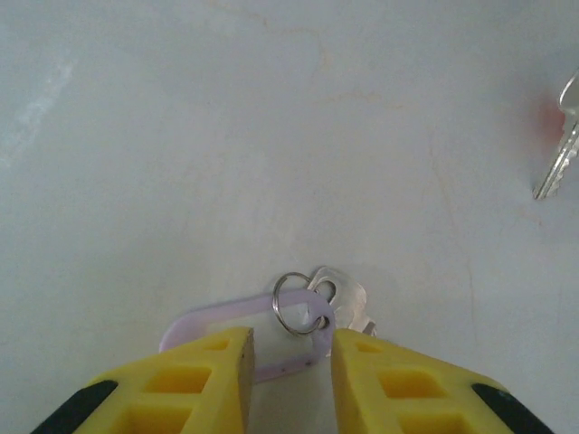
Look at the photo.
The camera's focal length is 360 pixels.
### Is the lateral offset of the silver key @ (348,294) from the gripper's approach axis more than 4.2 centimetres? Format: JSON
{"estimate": false}

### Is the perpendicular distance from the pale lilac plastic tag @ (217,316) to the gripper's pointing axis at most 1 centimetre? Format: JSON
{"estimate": false}

